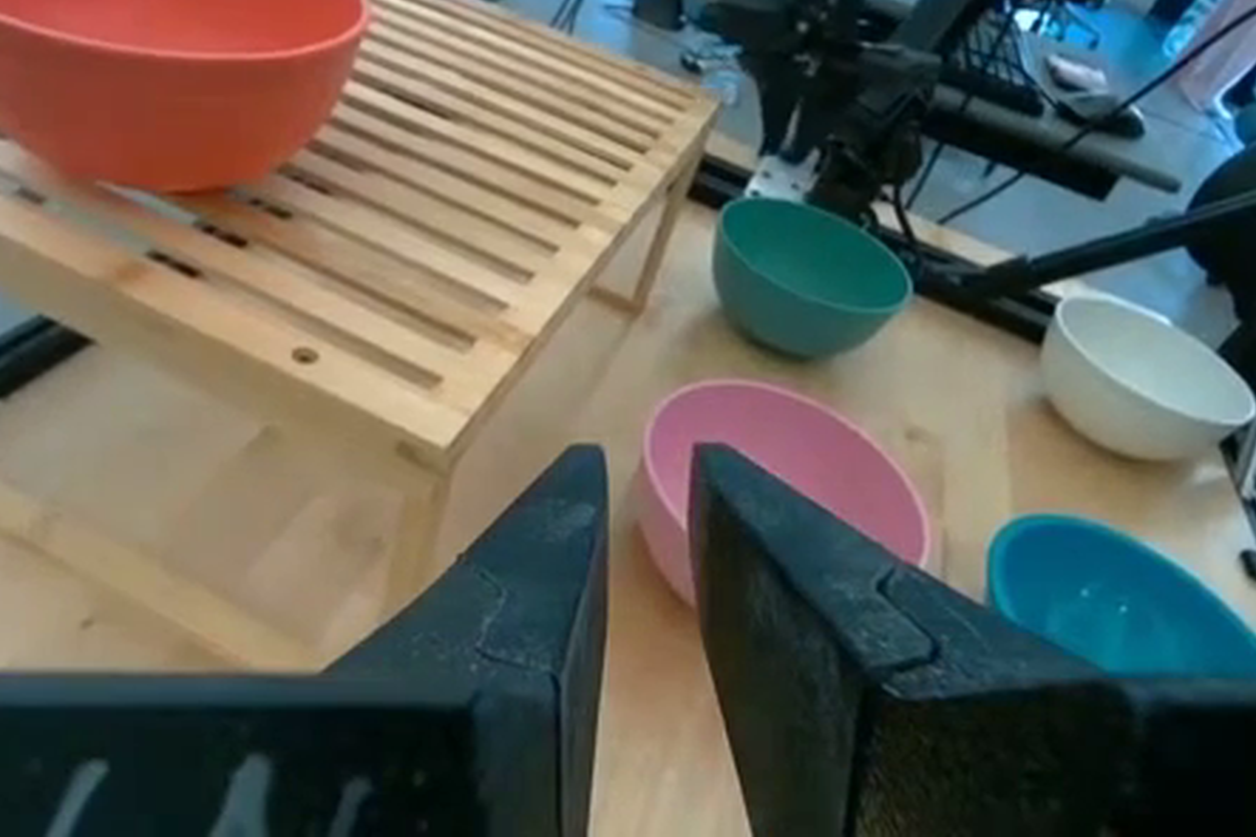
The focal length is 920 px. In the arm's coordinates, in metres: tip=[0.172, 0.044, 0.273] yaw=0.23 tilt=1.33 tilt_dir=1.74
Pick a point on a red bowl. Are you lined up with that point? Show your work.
Red bowl: pixel (197, 4)
Where the gripper would land if it went straight down: below the picture
Offset right in the picture ≈ -0.158 m
Offset up in the picture ≈ 0.316 m
Picture right, in the arm's axes = (cos(yaw), sin(yaw)) = (cos(0.23), sin(0.23)) = (0.974, 0.228)
Picture up, in the arm's axes = (-sin(yaw), cos(yaw)) = (-0.228, 0.974)
Move = offset right · picture right + offset up · picture up = -0.158 · (0.974, 0.228) + 0.316 · (-0.228, 0.974) = (-0.226, 0.272) m
Target = tip + move = (0.172, 0.044) + (-0.226, 0.272) = (-0.054, 0.316) m
Length of the move = √((-0.226)² + 0.272²) = 0.354 m
Lined up (within 0.02 m)? 0.354 ≥ 0.02, so no
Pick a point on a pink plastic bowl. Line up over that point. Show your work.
Pink plastic bowl: pixel (800, 441)
Where the gripper would land if it went straight down: below the picture
Offset right in the picture ≈ 0.178 m
Offset up in the picture ≈ 0.312 m
Picture right, in the arm's axes = (cos(yaw), sin(yaw)) = (cos(0.23), sin(0.23)) = (0.974, 0.228)
Picture up, in the arm's axes = (-sin(yaw), cos(yaw)) = (-0.228, 0.974)
Move = offset right · picture right + offset up · picture up = 0.178 · (0.974, 0.228) + 0.312 · (-0.228, 0.974) = (0.102, 0.344) m
Target = tip + move = (0.172, 0.044) + (0.102, 0.344) = (0.274, 0.388) m
Length of the move = √(0.102² + 0.344²) = 0.359 m
Already lined up (within 0.02 m)? 0.359 ≥ 0.02, so no
